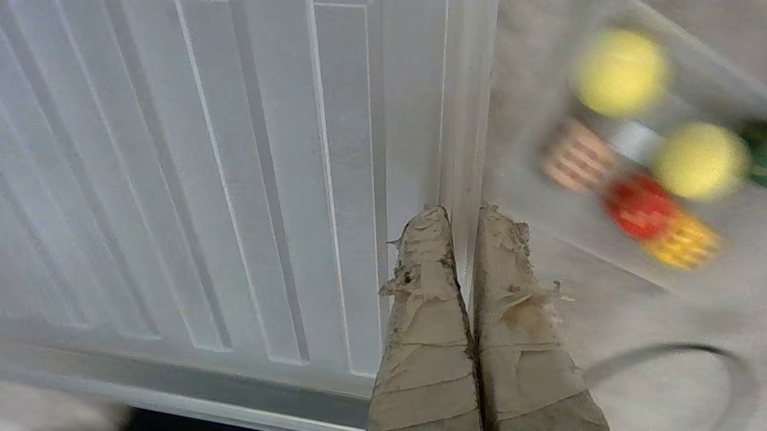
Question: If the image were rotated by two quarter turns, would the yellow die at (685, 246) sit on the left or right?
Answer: left

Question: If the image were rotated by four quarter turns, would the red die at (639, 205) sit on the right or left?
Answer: right

